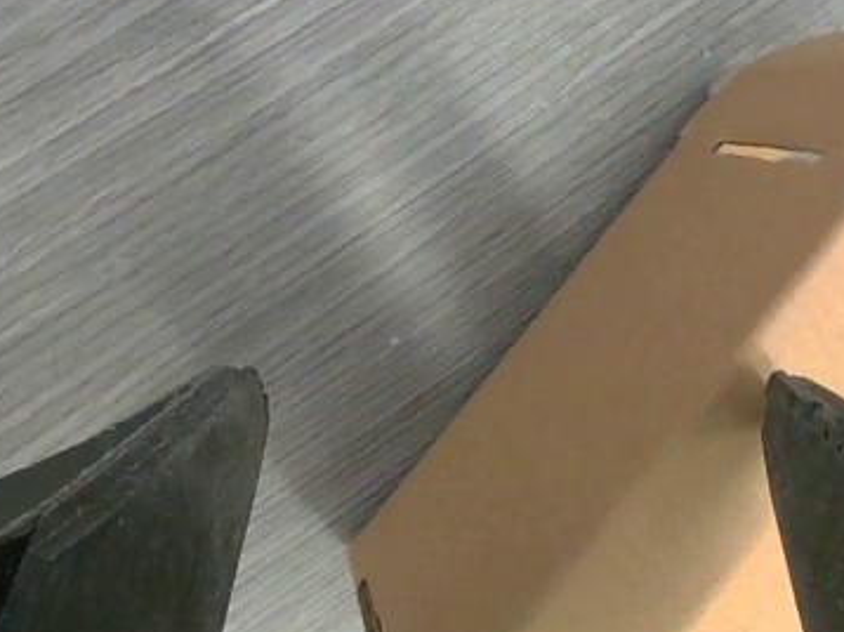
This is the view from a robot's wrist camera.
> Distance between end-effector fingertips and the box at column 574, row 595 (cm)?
3.5
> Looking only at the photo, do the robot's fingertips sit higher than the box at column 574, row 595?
yes
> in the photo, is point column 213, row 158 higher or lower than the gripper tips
higher
